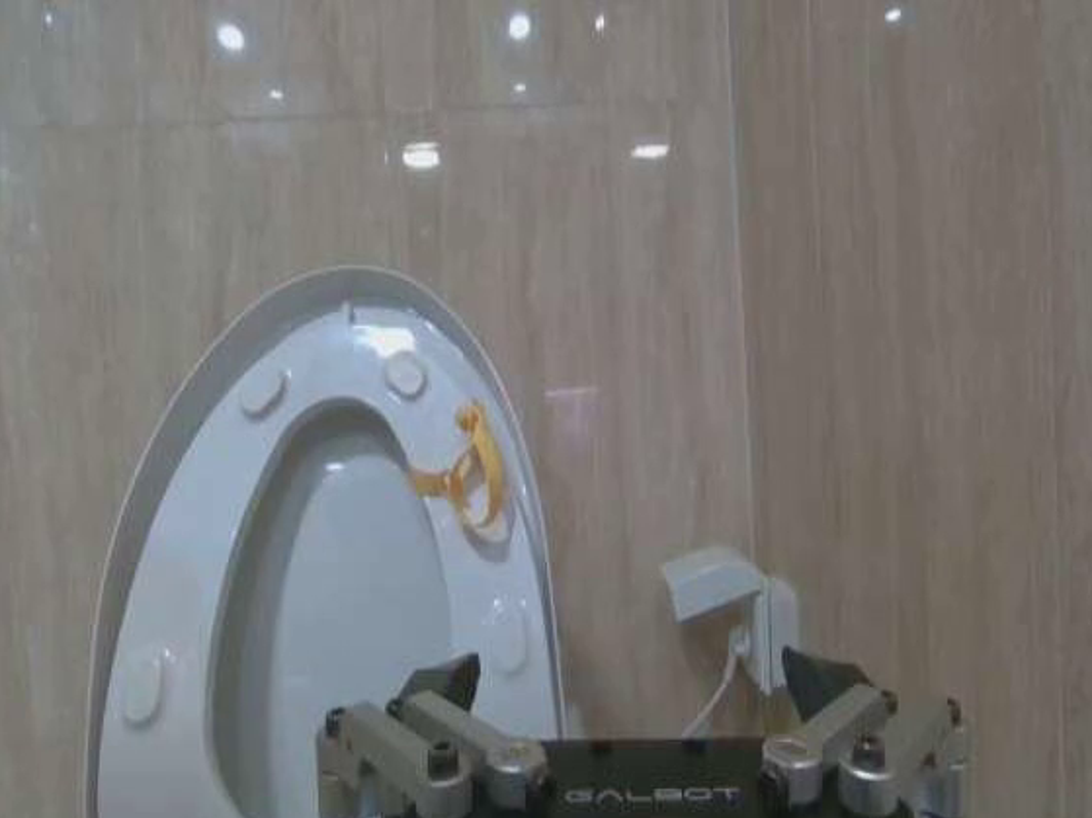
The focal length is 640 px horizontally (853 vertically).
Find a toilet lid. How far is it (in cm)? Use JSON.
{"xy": [301, 561], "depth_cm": 57.6}
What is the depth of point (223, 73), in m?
0.804
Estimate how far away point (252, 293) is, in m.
0.816
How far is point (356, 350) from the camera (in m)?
0.584
